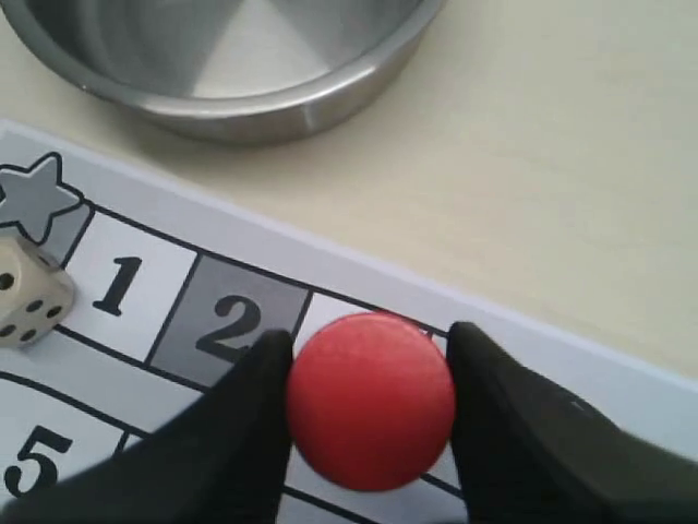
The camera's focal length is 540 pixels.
depth of the point at x=336, y=146 (cm): 22
larger camera distance the point at x=646, y=37 or the point at x=255, y=414: point at x=646, y=37
lens-to-point at x=530, y=87 distance (cm): 22
